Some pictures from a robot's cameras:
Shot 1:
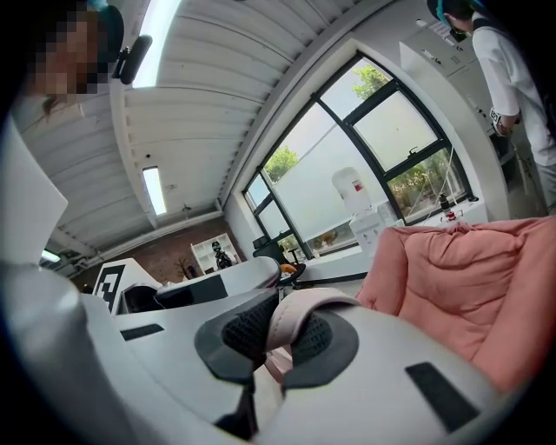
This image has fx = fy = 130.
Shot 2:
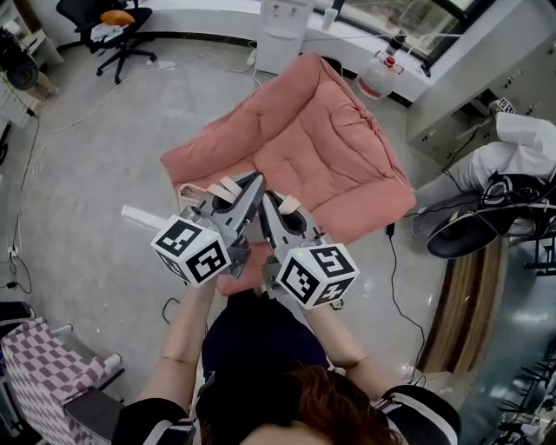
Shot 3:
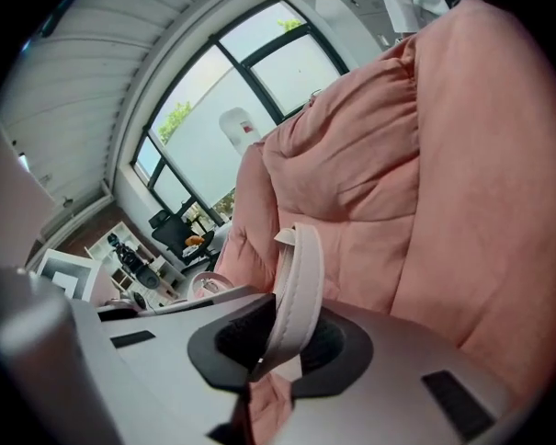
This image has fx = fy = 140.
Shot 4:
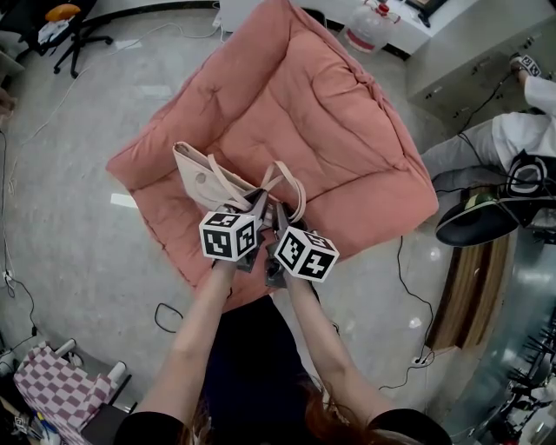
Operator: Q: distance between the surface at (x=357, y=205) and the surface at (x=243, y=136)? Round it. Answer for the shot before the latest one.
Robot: They're about 120 cm apart.
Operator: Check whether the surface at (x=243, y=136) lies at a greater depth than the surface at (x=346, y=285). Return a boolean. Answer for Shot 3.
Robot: True
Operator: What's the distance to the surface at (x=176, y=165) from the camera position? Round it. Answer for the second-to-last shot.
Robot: Close to 190 cm.
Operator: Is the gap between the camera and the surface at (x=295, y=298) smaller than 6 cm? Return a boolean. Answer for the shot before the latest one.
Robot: False
